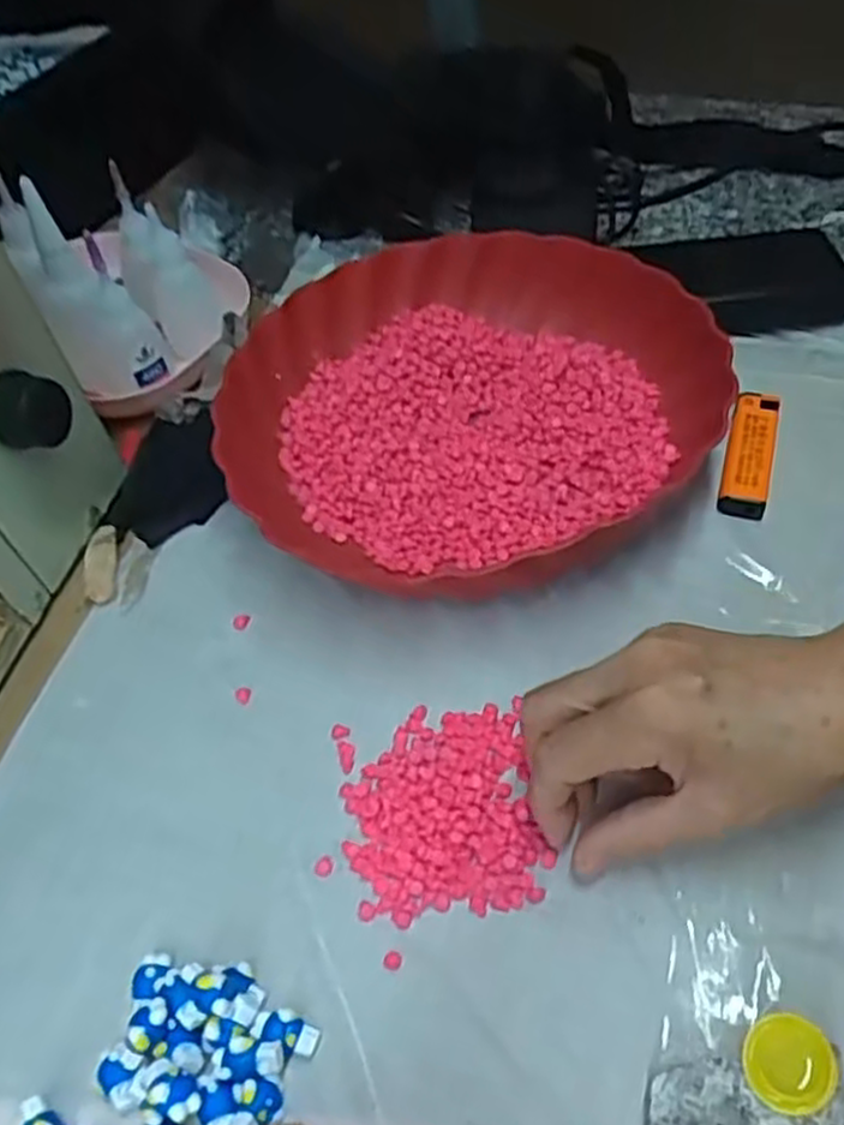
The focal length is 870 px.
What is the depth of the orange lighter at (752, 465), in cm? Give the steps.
Opposite edges: (760, 394), (739, 518)
Actual size ≈ 6.3 cm
Size in the image = √((760 - 739)² + (518 - 394)²) = 126 px
Distance from the camera = focal length · actual size / size in the image = 870 · 6.3 / 126 = 43.5 cm
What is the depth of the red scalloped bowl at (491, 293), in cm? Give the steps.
Opposite edges: (211, 411), (733, 407)
Actual size ≈ 26.0 cm
Size in the image = √((733 - 211)² + (411 - 407)²) = 522 px
Distance from the camera = focal length · actual size / size in the image = 870 · 26.0 / 522 = 43.3 cm
